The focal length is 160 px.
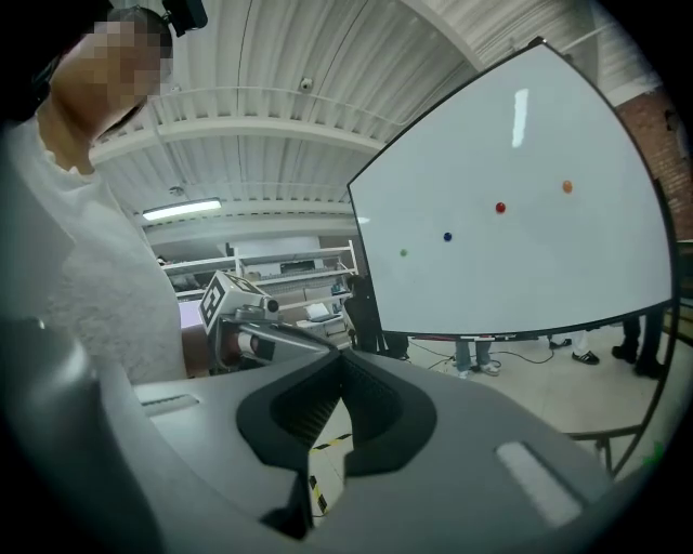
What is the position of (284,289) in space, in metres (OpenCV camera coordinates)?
(-1.371, 0.309, 3.449)

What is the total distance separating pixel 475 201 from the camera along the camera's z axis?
0.424 metres

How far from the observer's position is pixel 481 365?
1.157 metres

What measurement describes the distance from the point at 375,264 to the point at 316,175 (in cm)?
193.8

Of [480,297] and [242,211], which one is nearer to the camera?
[480,297]

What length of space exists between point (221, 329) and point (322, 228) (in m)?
3.126

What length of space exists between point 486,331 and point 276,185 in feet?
8.572

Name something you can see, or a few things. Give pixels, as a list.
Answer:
- red magnet (499, 206)

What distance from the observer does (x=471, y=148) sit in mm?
389

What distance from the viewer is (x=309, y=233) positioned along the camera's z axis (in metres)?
3.150

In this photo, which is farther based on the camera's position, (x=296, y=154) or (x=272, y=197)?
(x=272, y=197)

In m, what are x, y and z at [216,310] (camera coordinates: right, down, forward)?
(-0.161, 0.043, 0.168)

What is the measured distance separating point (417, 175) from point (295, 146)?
65.06 inches

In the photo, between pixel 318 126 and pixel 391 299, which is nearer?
pixel 391 299

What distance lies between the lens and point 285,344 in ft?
0.478

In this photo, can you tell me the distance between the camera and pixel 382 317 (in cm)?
81.7

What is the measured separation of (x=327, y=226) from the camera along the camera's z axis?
3165 millimetres

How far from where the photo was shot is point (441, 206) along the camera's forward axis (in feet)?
1.723
